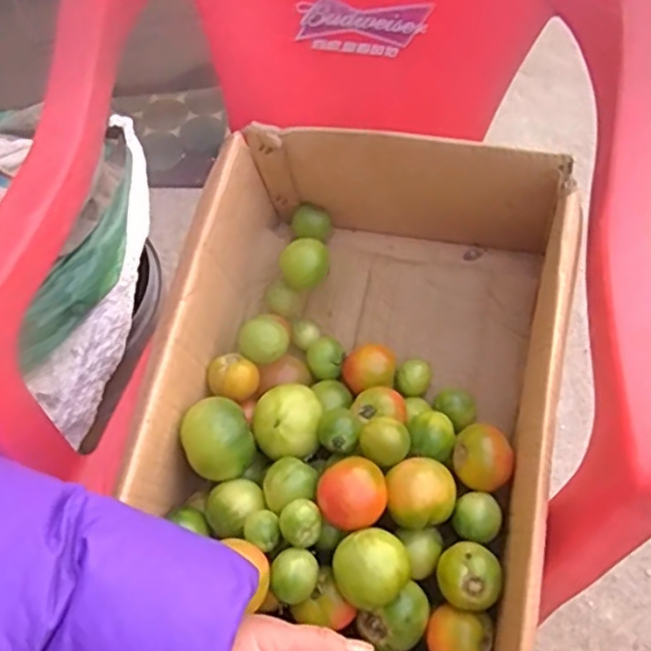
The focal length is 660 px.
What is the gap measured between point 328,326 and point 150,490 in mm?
231

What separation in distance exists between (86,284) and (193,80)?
3.425 ft

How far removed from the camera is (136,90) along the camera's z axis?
1491 millimetres

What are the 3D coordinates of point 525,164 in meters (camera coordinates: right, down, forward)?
(0.170, -0.137, 0.555)

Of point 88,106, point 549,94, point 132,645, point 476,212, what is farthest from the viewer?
point 549,94

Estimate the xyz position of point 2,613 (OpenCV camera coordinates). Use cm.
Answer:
(-15.4, 13.7, 31.5)

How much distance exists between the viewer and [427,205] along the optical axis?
0.645 meters

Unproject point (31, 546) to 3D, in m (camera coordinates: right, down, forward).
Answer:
(-0.152, 0.114, 0.340)

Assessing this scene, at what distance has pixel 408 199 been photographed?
2.118 ft

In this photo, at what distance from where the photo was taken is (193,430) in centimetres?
52.7

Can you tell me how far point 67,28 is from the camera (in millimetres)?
580

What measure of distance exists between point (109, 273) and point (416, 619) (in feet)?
1.522

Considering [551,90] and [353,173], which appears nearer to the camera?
[353,173]

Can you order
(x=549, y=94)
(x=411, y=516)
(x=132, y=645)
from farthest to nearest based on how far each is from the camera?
(x=549, y=94), (x=411, y=516), (x=132, y=645)

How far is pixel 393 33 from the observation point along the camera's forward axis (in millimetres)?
614

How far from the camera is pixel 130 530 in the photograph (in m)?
0.357

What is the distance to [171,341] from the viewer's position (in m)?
0.522

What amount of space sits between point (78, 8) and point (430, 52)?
0.322m

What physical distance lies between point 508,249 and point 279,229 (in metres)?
0.247

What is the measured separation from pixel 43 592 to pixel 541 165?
0.475 metres

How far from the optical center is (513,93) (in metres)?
1.697

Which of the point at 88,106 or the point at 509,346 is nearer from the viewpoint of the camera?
the point at 88,106

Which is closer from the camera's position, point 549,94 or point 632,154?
point 632,154
